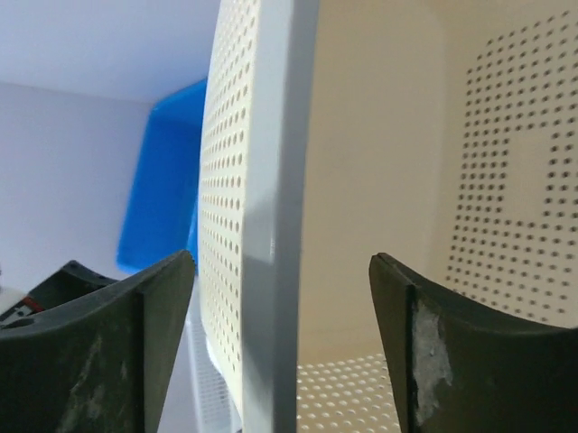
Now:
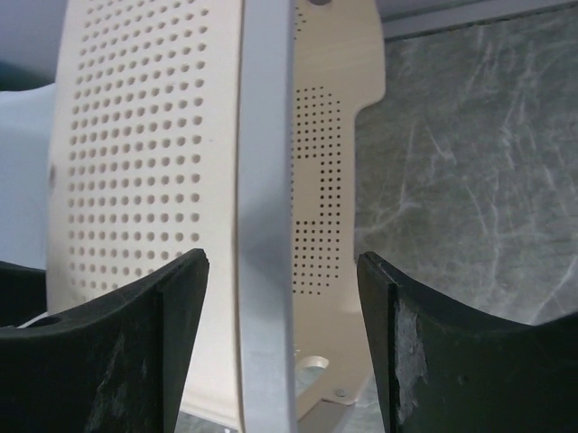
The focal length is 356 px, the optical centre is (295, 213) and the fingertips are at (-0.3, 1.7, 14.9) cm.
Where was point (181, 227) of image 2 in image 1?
[231, 236]
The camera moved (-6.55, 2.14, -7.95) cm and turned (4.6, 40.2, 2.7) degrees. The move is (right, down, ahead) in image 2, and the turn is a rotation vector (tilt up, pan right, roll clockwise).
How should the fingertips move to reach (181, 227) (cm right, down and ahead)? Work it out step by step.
In image 1: (231, 236)
Lens distortion: small
Without the rotation = (231, 236) rotated by (-4.6, -40.2, -2.7) degrees = (-136, 300)
Disparity in x = -136 − 181 = -317 px
Pixels from centre = -136 − 295 = -431 px
Depth = (focal length × move right − pixels from centre × move ahead) ÷ disparity = (356 × (-6.55) − (-431) × (-7.95)) ÷ (-317) = (-2331.8 − 3426.45) ÷ (-317) = -5758.25 ÷ (-317) = 18.2 cm
Right of the camera = (x − centre x) × depth ÷ focal length = (181 − 295) × 18.2 ÷ 356 = -5.8 cm
Down from the camera = (y − centre y) × depth ÷ focal length = (227 − 213) × 18.2 ÷ 356 = 0.7 cm
Offset = (right, down, depth) − fingertips = (-5.8, 0.7, 18.2) − (-0.3, 1.7, 14.9) = (-5.5, -1.0, 3.3) cm
Between the fingers? no
